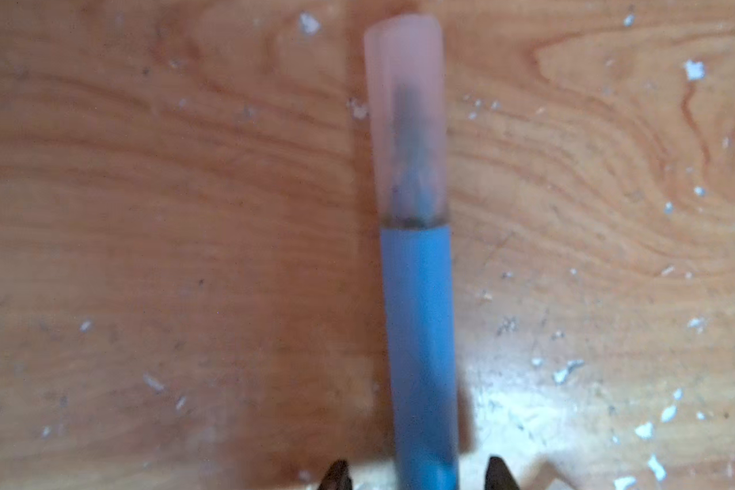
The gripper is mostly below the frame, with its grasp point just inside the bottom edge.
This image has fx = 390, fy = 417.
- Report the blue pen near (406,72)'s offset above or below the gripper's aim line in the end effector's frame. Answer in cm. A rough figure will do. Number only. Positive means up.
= 8
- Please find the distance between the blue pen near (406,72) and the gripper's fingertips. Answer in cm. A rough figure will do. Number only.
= 9
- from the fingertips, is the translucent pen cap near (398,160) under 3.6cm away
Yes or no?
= No.
